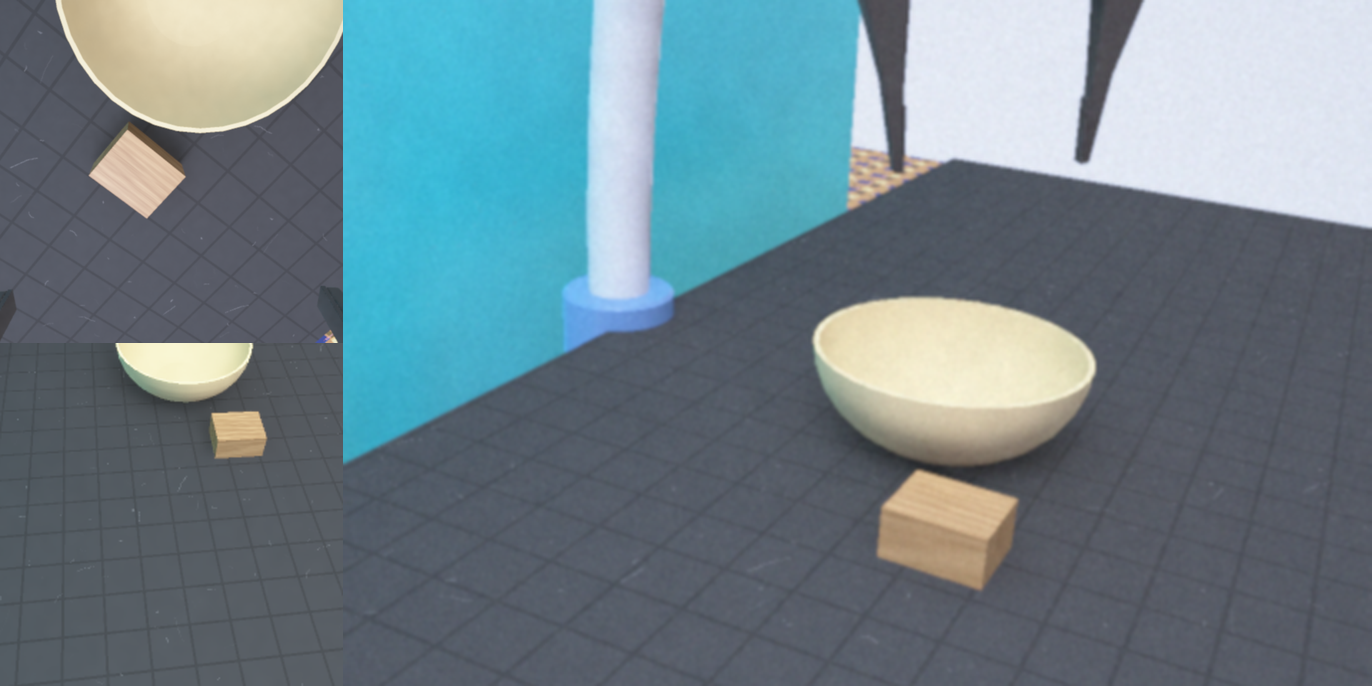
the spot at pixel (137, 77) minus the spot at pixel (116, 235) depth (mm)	-74
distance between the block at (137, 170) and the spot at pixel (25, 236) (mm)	135
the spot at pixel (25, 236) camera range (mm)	338
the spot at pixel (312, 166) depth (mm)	335
